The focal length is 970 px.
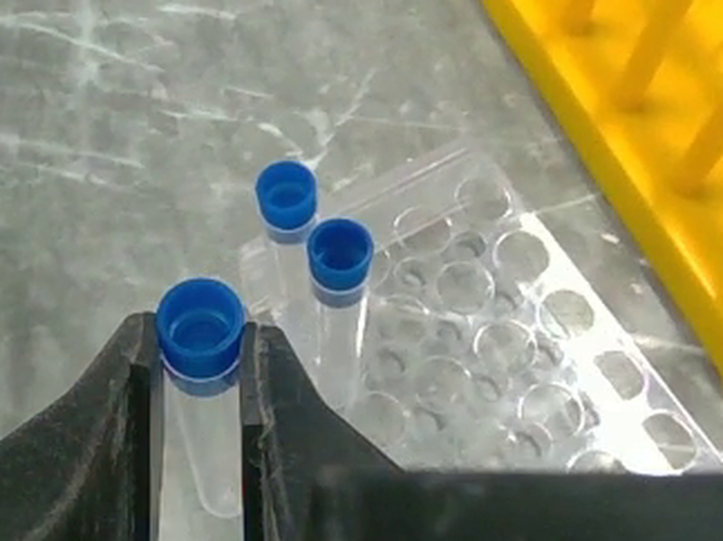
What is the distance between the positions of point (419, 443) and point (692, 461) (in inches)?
2.85

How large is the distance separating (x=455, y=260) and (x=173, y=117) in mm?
102

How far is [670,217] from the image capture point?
0.948 ft

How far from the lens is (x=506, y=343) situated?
28.5 centimetres

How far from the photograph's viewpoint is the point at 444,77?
1.063 ft

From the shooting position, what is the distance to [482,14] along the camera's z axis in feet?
1.10

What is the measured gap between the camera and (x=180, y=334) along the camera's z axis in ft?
0.46

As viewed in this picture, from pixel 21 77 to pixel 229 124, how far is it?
75 mm

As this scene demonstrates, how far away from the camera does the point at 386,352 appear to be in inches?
11.08

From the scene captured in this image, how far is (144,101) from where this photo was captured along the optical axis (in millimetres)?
314

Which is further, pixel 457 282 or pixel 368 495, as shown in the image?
pixel 457 282

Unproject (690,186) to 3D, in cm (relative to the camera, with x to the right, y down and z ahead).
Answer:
(9.3, -2.4, 28.9)

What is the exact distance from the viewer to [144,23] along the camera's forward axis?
0.33 metres

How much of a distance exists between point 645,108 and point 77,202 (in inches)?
6.98

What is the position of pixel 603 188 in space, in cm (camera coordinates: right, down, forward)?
(7.3, -2.5, 30.6)

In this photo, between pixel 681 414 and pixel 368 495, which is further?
pixel 681 414

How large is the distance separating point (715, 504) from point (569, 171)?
0.923 ft

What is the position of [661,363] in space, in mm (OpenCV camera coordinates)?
(83, 26, 285)

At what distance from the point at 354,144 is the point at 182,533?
0.13 meters

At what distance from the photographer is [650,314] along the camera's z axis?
29.1 cm
